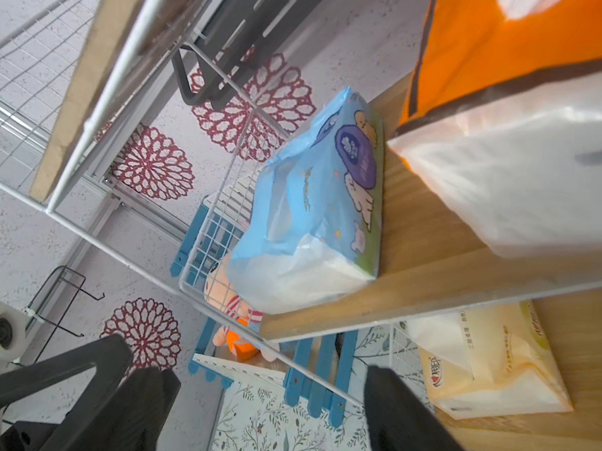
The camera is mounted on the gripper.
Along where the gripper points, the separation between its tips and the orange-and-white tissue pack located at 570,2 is 1.4 inches.
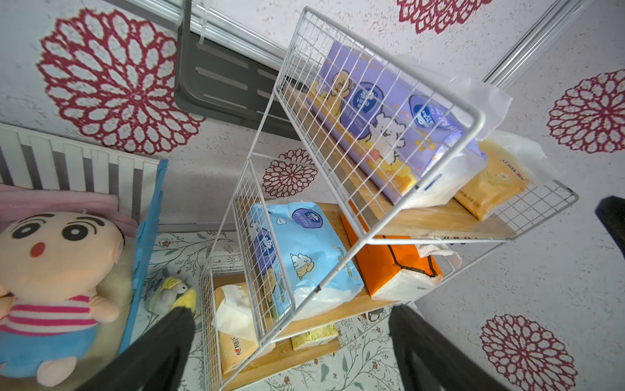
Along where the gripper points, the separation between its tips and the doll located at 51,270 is 4.5 inches.
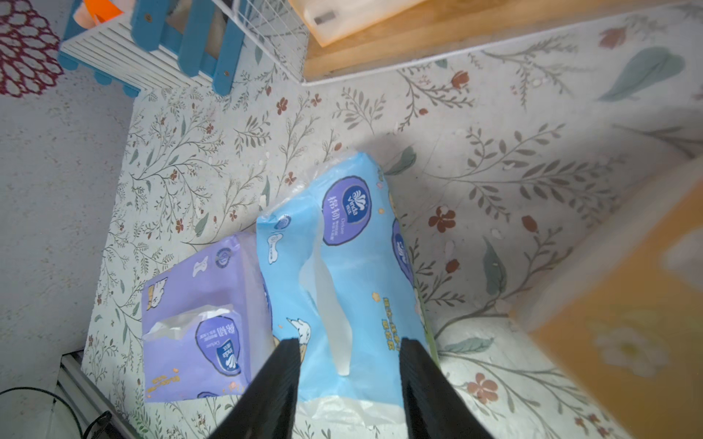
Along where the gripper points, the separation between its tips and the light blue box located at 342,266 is 2.3 inches.
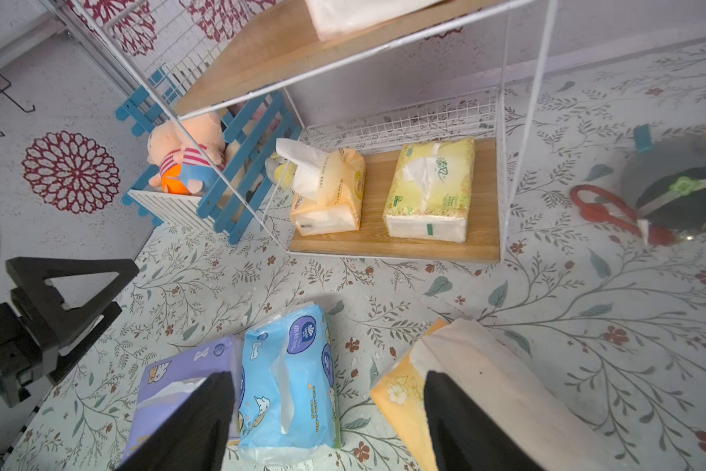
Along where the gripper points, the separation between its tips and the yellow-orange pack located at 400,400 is 3.3 inches.
